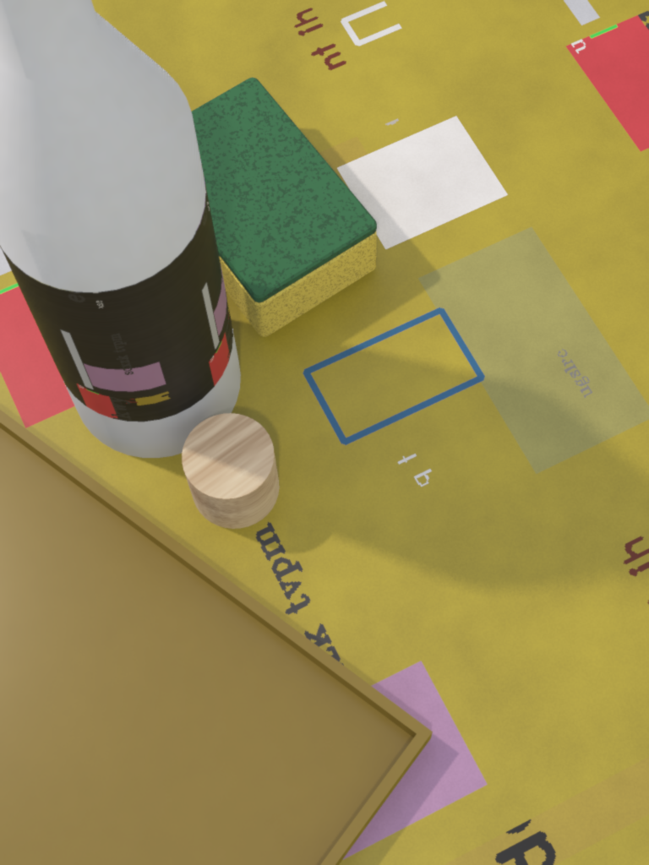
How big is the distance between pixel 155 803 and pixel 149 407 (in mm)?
158

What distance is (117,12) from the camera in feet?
2.33

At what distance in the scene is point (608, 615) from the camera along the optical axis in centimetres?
57.7

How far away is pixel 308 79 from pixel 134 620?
28.6cm

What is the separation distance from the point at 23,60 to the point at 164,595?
0.843 ft

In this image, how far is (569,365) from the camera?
0.62 metres

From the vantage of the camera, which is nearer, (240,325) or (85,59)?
(85,59)

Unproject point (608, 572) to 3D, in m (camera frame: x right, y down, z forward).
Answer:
(0.120, 0.059, 0.584)

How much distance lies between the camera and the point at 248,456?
22.44 inches

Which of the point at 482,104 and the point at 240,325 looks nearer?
the point at 240,325

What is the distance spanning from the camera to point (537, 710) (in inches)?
22.13

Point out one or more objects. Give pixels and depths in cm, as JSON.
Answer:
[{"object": "sponge", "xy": [277, 209], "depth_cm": 61.3}]

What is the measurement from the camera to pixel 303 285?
24.08 inches

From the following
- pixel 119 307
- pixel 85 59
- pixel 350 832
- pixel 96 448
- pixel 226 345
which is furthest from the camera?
pixel 96 448

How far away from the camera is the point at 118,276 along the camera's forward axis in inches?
18.35

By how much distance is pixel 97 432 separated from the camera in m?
0.60

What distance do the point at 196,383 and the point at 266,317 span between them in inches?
2.63

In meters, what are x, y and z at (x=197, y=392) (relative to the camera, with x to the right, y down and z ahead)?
(-0.052, -0.016, 0.569)
